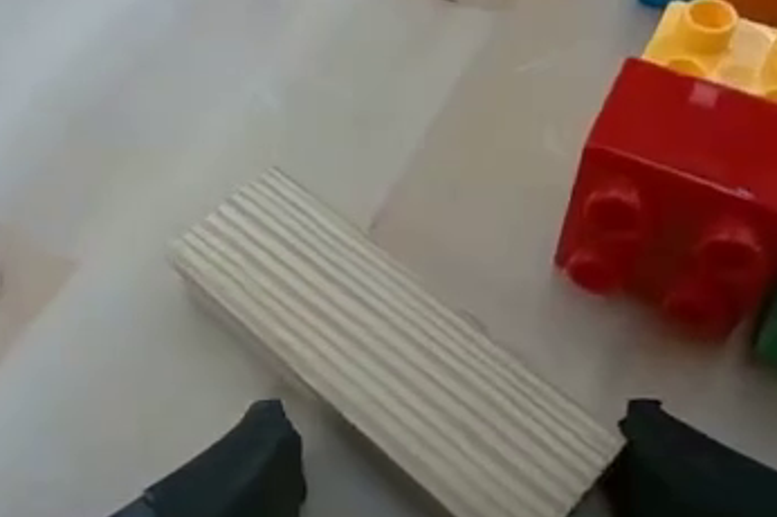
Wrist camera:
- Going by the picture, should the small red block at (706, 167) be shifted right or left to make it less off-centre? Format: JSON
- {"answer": "left"}
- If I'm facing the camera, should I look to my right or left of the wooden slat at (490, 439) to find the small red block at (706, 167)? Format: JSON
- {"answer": "left"}
